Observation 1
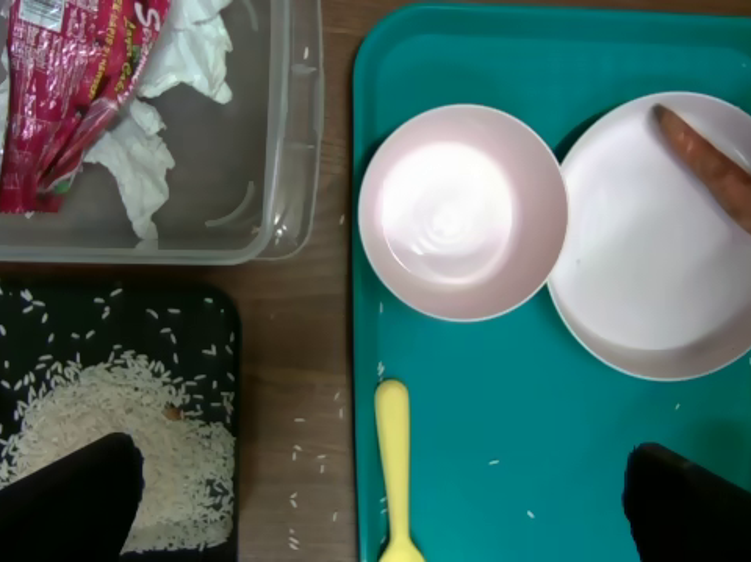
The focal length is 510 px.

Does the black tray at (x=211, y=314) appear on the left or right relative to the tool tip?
Left

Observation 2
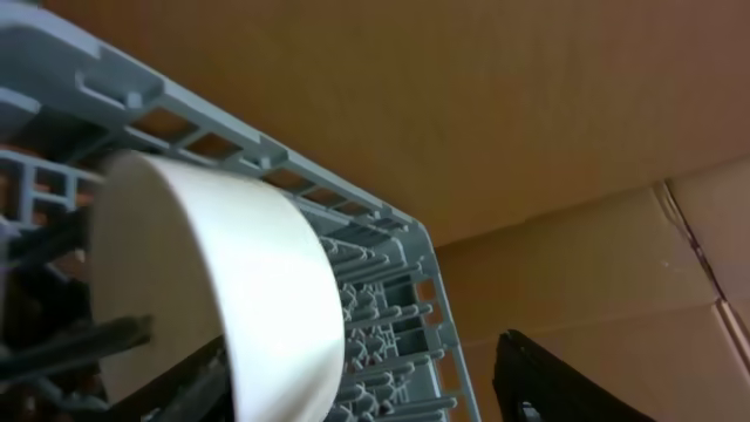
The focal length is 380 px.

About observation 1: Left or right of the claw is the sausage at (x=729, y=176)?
Right

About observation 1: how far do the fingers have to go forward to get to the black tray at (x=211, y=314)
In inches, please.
About 7.9 inches

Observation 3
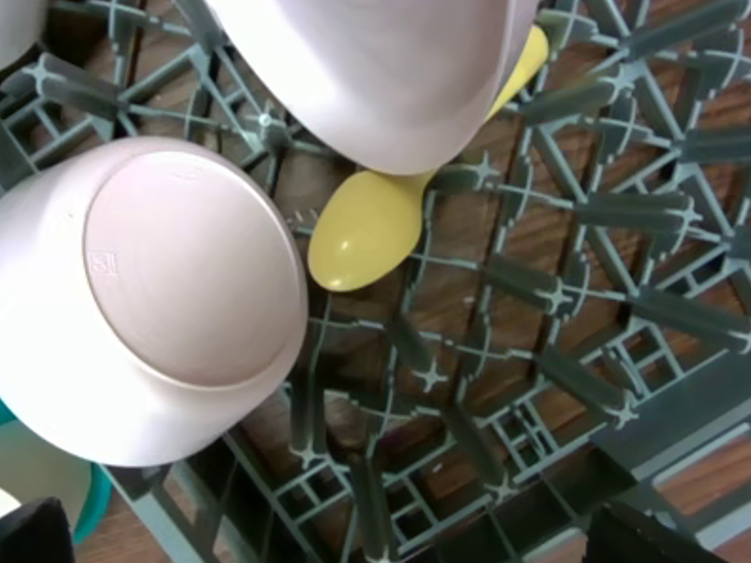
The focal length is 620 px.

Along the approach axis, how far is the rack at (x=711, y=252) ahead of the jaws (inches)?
About 8.4 inches

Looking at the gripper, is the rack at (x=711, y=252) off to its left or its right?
Right

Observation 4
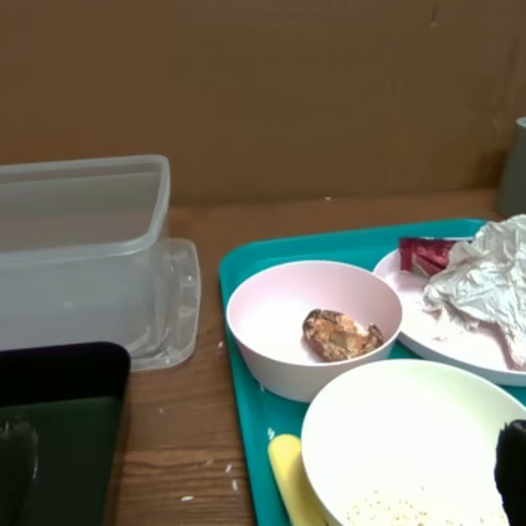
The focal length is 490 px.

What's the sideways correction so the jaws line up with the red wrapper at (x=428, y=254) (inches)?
Right 5.4 inches

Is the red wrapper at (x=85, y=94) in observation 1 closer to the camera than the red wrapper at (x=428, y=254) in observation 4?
Yes

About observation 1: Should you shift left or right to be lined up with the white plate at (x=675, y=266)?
Right

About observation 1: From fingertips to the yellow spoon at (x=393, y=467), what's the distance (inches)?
About 9.6 inches

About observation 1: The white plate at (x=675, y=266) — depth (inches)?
About 13.6 inches

